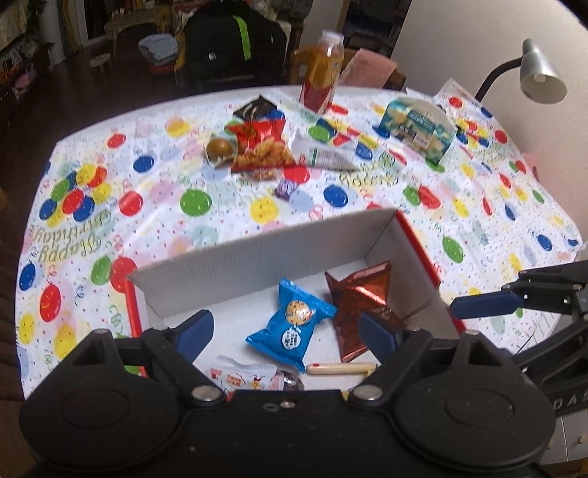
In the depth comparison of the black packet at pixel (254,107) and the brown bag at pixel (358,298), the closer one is the brown bag.
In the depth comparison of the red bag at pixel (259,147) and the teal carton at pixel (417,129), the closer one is the red bag.
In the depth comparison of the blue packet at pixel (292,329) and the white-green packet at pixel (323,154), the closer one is the blue packet.
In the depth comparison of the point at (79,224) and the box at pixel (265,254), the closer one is the box at pixel (265,254).
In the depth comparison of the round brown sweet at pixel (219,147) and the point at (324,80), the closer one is the round brown sweet at pixel (219,147).
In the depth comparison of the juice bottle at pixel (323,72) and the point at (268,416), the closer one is the point at (268,416).
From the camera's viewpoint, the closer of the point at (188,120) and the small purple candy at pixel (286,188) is the small purple candy at pixel (286,188).
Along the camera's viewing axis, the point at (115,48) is 201 centimetres out.
